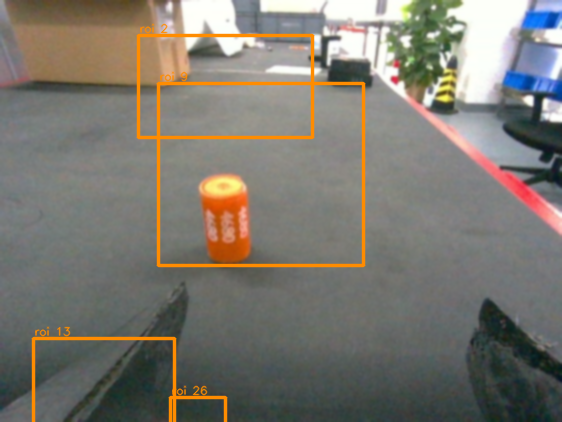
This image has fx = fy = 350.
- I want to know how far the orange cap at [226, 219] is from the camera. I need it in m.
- 0.332m.
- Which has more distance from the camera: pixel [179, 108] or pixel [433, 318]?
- Pixel [179, 108].
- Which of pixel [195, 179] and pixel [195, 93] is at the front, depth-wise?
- Pixel [195, 179].
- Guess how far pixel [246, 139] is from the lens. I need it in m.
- 0.710m.
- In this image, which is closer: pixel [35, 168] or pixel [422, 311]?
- Pixel [422, 311].
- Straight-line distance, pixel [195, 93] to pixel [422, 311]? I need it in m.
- 0.967m.
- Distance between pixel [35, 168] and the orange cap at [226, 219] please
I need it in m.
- 0.422m.
